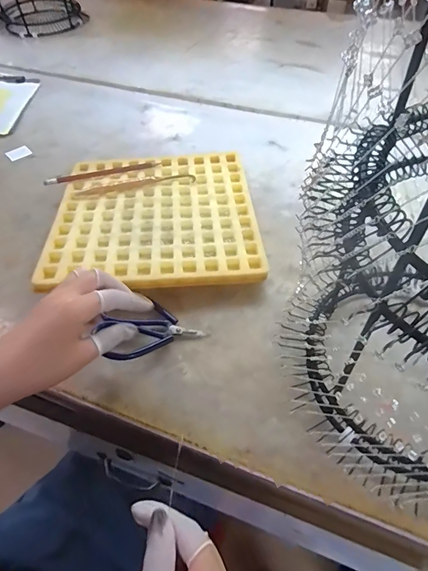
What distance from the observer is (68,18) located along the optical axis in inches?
33.74

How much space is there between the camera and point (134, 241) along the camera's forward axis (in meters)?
0.462

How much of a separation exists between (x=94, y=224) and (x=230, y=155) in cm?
23.2

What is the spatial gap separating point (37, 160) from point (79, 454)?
1.451ft

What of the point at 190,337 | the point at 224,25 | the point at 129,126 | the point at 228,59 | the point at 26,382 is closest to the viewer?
the point at 26,382

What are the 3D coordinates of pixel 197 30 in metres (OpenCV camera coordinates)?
(-0.039, -0.605, 0.853)

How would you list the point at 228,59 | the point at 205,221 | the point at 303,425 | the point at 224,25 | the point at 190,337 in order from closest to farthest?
the point at 303,425, the point at 190,337, the point at 205,221, the point at 228,59, the point at 224,25

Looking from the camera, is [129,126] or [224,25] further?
[224,25]

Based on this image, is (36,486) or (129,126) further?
(129,126)

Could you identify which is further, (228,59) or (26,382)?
(228,59)

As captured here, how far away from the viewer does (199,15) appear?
904mm

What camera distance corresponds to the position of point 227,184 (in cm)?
53.5

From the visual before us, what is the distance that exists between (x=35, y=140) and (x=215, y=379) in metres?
0.514

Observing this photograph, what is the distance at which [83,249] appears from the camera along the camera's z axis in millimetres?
474

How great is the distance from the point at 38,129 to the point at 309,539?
70.6 centimetres

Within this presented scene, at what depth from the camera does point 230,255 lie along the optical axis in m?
0.446

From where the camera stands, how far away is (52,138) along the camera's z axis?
0.638 m

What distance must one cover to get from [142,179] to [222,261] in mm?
190

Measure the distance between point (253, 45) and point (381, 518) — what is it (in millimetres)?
885

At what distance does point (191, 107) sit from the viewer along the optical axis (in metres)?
0.683

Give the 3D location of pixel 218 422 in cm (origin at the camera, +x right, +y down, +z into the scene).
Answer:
(0.5, 12.8, 37.3)

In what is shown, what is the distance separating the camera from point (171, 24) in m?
0.890

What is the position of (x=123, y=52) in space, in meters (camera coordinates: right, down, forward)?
(-0.203, -0.521, 0.812)
